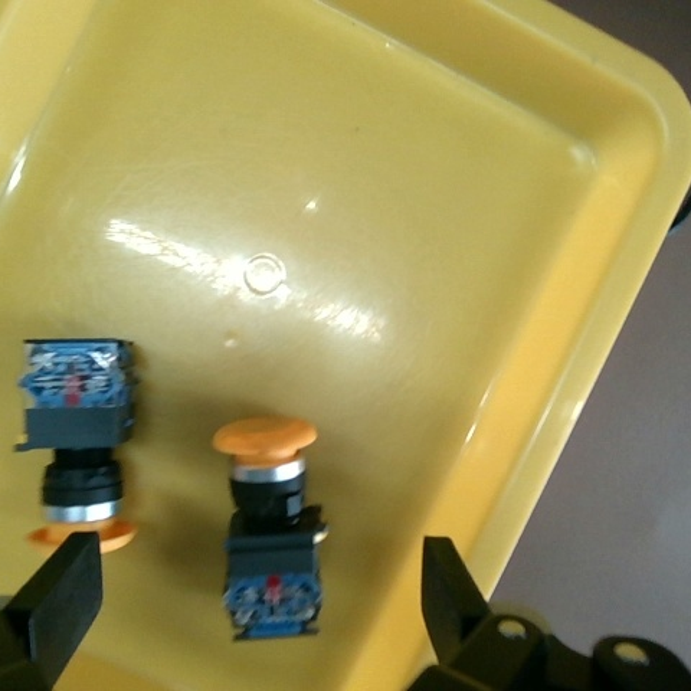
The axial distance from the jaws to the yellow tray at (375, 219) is 8.0 cm.
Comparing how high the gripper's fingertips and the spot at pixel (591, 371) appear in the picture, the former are lower.
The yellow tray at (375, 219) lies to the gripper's right.
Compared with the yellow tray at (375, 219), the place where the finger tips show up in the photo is lower.
